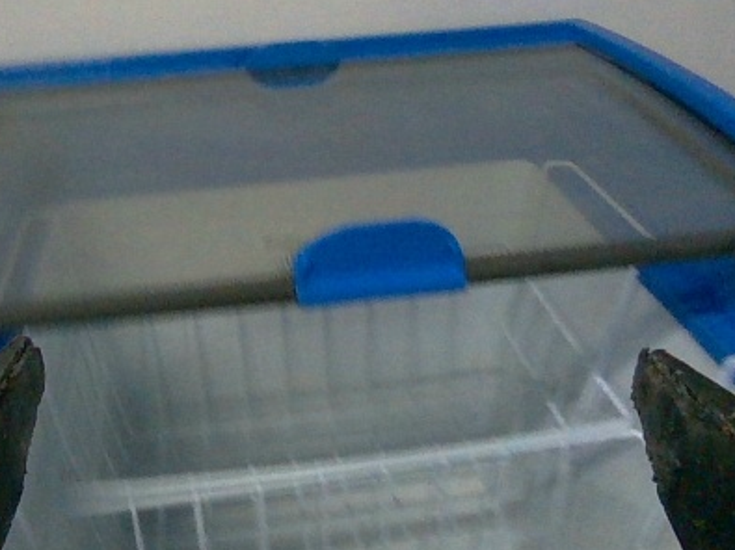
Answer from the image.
- Report the longest visible dimension of the blue handle.
- about 0.077 m
- What would you say the width of the blue handle is?
- about 0.034 m
- So how far away from us is the blue handle in this picture?
- about 0.337 m
